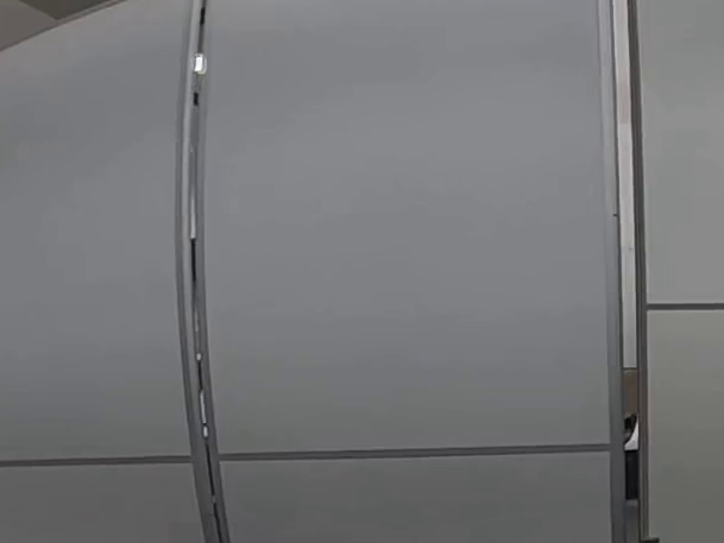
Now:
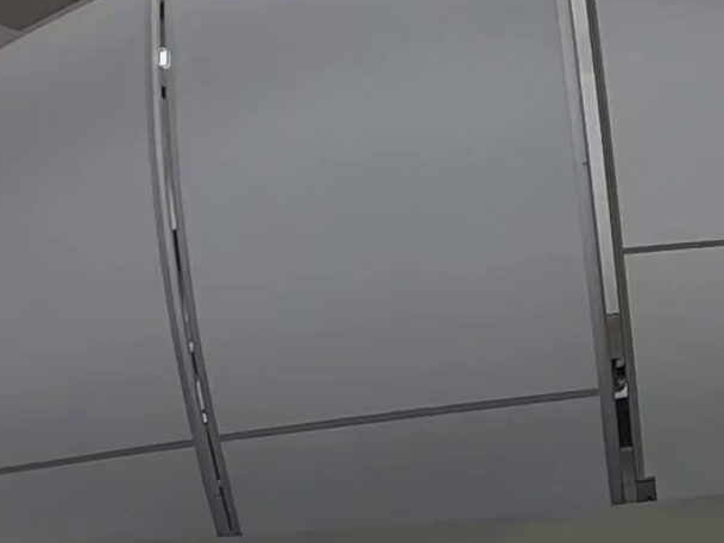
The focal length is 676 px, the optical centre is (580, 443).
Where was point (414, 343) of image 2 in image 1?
[426, 381]
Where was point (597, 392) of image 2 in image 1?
[608, 447]
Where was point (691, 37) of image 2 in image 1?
out of view
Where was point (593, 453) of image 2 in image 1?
[599, 510]
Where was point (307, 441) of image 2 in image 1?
[308, 469]
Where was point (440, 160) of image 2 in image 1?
[469, 198]
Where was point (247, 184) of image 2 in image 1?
[272, 202]
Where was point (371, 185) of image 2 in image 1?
[397, 216]
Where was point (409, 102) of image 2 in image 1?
[443, 136]
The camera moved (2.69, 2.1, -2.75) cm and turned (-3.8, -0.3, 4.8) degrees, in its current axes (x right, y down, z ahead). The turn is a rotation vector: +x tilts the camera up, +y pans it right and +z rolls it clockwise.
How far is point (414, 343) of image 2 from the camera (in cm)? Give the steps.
In image 1: (426, 381)
Lens distortion: small
Corrected for the turn = (426, 381) rotated by (3.8, 0.3, -4.8) degrees = (422, 349)
Parallax in x = 422 - 414 = 8 px, too small to triangulate
Estimated depth ~ 148.2 cm
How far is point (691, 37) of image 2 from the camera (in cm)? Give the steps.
In image 1: out of view, so can't triangulate
Estimated depth ~ 131.2 cm
